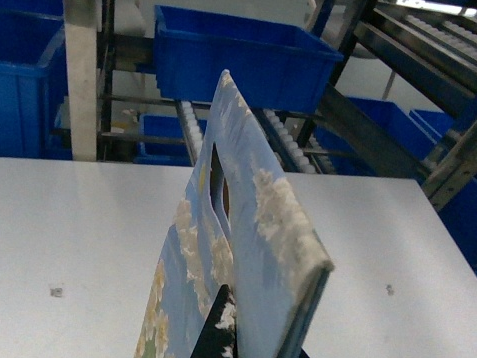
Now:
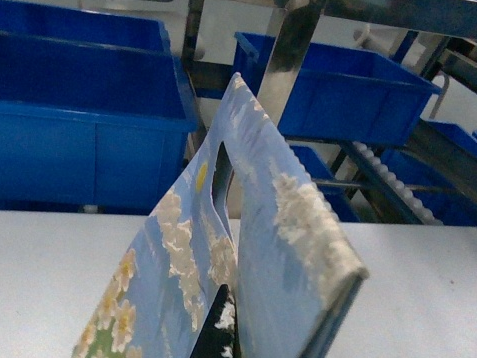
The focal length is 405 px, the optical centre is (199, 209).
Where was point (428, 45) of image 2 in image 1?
[345, 19]
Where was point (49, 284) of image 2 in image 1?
out of view
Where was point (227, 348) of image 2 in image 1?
on the gripper
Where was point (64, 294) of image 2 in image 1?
out of view
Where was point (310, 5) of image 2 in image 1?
out of view
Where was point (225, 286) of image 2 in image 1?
on the gripper
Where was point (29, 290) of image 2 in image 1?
out of view
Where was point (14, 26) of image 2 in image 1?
out of view
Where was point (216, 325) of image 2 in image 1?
on the gripper
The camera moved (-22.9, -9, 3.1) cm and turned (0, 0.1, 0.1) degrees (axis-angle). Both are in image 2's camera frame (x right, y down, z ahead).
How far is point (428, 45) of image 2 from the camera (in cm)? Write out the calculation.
In image 1: (345, 19)
Lens distortion: small
With the camera's turn undone = (345, 19) rotated by (0, -0.1, -0.1) degrees = (344, 19)
Shift in x = 344 - 428 = -84 px
Pixels from centre = 344 - 199 = 145 px
Depth = (focal length · move right - pixels from centre · move ahead) / shift = (405 · (-22.9) - 145 · 3.1) / (-84) = (-9274.5 - 449.5) / (-84) = -9724 / (-84) = 115.8 cm
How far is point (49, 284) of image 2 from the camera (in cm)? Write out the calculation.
In image 1: out of view, so can't triangulate
Estimated depth ≈ 48.8 cm
